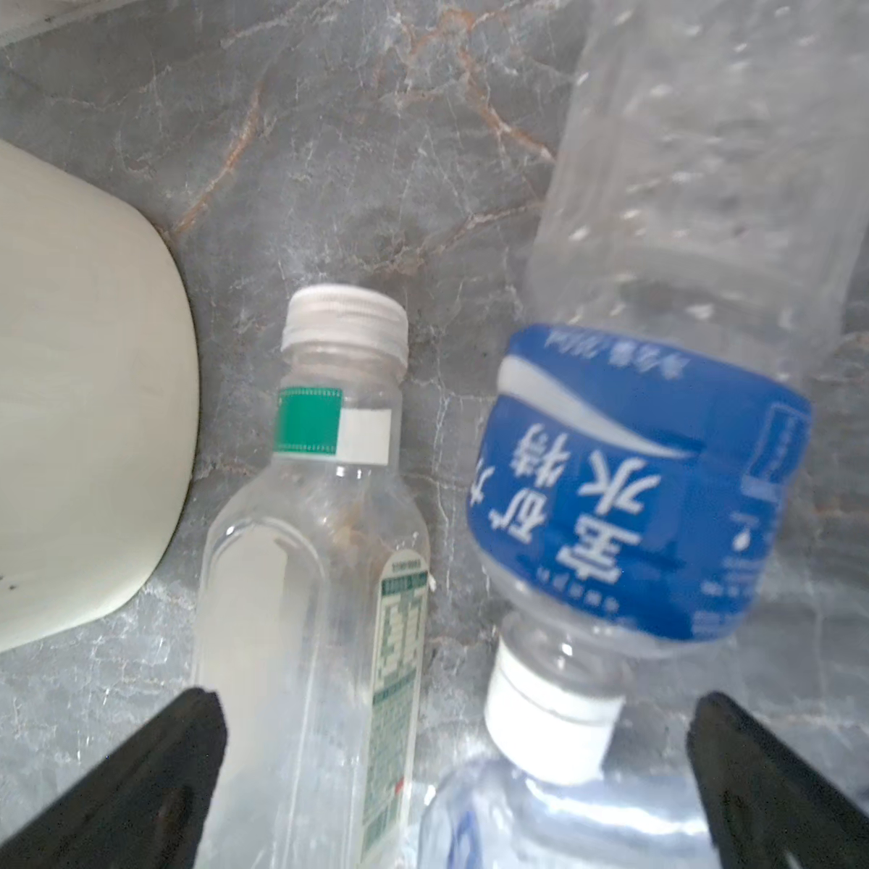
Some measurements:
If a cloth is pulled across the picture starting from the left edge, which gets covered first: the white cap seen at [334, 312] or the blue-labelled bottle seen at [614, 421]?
The white cap.
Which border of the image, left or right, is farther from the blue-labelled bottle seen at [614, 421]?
Left.
